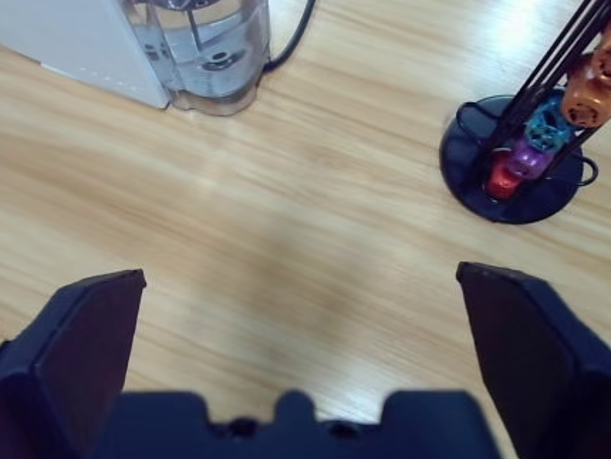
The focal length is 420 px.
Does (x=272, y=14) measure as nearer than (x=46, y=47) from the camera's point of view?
No

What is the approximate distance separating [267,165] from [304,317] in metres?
0.131

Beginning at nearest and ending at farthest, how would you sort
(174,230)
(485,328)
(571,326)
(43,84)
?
(571,326) < (485,328) < (174,230) < (43,84)

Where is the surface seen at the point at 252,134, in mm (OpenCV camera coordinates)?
(-45, -79, 371)

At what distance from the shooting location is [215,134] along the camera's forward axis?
0.372m

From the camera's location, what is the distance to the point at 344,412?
295mm

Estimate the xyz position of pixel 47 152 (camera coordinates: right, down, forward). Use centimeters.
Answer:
(-22.0, -6.5, 36.7)

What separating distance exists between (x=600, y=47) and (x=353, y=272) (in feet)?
0.640

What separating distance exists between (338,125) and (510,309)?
0.300 m

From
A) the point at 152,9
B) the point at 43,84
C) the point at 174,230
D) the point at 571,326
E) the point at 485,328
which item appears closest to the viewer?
the point at 571,326

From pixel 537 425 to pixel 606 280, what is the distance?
12.33 inches

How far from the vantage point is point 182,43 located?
11.81 inches

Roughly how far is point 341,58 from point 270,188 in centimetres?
13.4

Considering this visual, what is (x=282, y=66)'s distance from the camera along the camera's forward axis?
15.46 inches

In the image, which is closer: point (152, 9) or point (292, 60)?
point (152, 9)

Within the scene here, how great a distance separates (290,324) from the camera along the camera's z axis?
12.50 inches

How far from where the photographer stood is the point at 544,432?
76 millimetres

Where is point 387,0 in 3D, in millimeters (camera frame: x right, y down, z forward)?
(73, -203, 413)

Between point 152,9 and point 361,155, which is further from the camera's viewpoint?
point 361,155

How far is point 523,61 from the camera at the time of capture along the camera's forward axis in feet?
1.287

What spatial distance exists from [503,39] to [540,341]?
39.1cm

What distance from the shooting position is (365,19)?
0.407 metres

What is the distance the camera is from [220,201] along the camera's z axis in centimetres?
35.2
